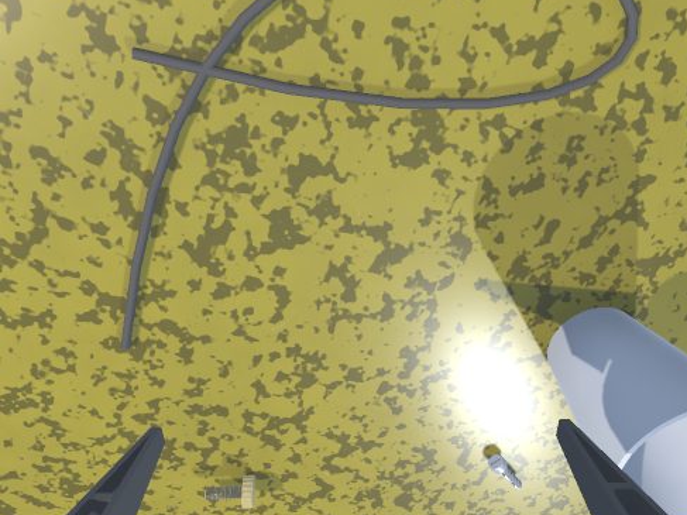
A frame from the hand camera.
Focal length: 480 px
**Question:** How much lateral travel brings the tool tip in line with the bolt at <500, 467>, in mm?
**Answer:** right by 95 millimeters

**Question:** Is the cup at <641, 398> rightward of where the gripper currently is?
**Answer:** yep

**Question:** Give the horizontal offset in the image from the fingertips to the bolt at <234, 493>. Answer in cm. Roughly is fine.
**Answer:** left by 8 centimeters

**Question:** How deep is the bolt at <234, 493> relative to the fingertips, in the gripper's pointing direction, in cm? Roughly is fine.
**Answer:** 12 centimeters

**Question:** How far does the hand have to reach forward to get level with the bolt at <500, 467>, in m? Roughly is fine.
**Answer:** 0.14 meters

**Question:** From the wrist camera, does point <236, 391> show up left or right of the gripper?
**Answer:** left

